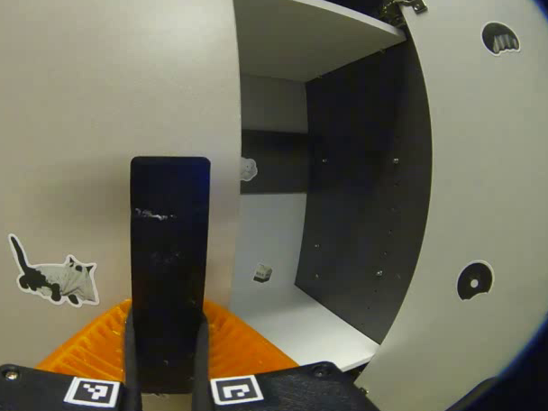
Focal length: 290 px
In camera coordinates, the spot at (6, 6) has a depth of 0.07m.
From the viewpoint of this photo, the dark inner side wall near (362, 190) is 0.44m away.
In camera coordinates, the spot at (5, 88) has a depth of 0.09m.
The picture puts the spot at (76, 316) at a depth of 0.13m.
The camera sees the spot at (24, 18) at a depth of 0.08m.
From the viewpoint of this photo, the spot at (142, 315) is 0.11m away.
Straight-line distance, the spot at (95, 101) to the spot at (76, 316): 0.14m.
